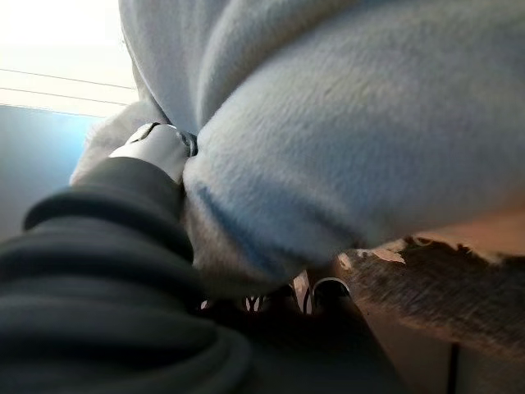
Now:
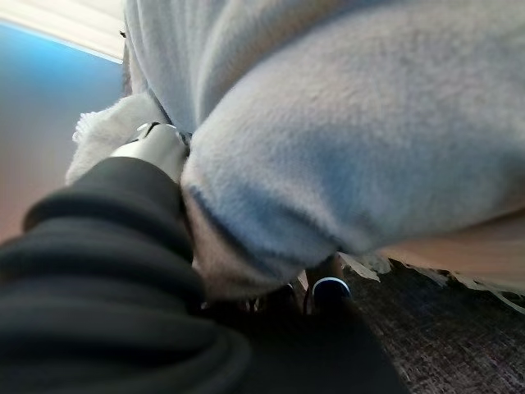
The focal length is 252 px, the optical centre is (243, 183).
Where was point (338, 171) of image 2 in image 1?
moved
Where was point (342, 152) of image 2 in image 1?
moved
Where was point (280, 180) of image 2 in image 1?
moved
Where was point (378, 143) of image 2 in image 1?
moved
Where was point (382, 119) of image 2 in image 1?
moved
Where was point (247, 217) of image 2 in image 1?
moved
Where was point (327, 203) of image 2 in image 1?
moved
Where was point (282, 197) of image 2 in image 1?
moved
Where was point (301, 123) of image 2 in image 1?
moved
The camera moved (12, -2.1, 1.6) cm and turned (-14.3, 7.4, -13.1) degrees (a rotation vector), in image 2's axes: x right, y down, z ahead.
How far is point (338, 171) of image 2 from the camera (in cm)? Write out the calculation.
Match in image 1: it moved, so can't triangulate
Depth by eye ~ 5.3 cm
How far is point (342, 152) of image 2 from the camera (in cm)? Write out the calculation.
Match in image 1: it moved, so can't triangulate
Depth by eye ~ 5.1 cm
